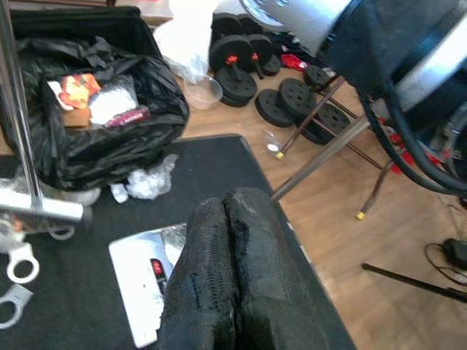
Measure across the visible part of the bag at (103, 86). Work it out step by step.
Actual size ≈ 51.2 cm
Endpoints: (91, 9), (119, 181)
Size in the image = √((119 − 91)² + (181 − 9)²) = 174 px
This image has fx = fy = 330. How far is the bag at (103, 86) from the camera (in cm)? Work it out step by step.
Distance = focal length × actual size ÷ size in the image = 330 × 51.2 ÷ 174 = 97.1 cm
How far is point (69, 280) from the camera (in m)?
0.806
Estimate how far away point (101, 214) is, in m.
0.935
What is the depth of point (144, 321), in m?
0.813
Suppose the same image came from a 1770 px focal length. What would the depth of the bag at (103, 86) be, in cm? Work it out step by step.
Distance = focal length × actual size ÷ size in the image = 1770 × 51.2 ÷ 174 = 520.8 cm
